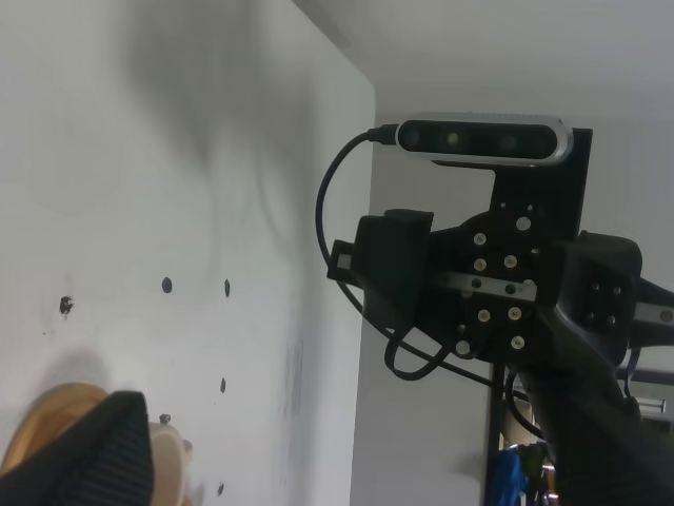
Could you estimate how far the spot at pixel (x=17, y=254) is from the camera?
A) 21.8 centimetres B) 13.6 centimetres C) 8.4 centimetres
A)
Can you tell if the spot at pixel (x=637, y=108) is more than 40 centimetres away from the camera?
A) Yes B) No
A)
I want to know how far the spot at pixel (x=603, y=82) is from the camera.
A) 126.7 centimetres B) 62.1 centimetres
B)
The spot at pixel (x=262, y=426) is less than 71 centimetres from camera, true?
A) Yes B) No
A)
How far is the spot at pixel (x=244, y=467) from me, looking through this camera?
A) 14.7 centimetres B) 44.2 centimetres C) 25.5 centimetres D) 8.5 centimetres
B)
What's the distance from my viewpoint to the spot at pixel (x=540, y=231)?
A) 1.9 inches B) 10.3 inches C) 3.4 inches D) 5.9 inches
B)
